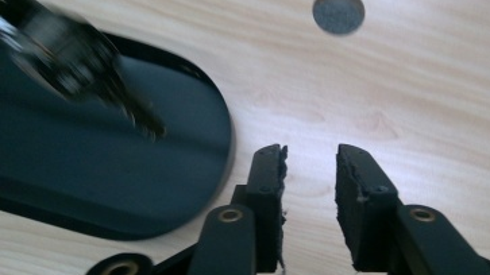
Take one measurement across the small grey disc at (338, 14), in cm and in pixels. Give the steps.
Physical size ≈ 5.0 cm
Edges: (312, 14), (365, 14)
Size in the image = 365 − 312 = 53 px
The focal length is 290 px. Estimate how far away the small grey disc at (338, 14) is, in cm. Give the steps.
Distance = focal length × physical size ÷ size in the image = 290 × 5.0 ÷ 53 = 27.4 cm
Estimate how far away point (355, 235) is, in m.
0.083
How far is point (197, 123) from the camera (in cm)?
25.5
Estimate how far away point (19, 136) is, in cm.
24.8
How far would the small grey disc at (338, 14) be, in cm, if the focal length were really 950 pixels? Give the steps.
Distance = focal length × physical size ÷ size in the image = 950 × 5.0 ÷ 53 = 89.6 cm
